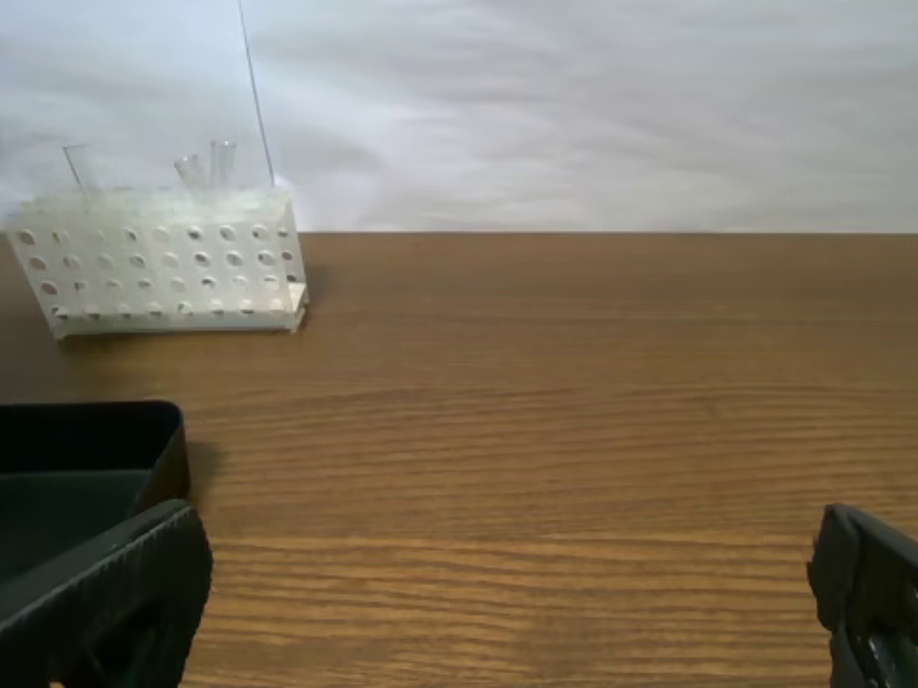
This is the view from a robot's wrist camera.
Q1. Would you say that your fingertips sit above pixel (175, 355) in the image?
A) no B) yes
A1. A)

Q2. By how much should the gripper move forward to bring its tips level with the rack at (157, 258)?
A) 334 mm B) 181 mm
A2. A)

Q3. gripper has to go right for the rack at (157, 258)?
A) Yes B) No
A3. B)

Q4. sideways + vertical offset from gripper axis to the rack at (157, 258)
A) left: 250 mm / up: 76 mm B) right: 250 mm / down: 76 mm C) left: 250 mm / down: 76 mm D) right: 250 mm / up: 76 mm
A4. C)

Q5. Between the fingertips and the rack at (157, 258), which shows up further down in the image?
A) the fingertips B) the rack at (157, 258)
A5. A)

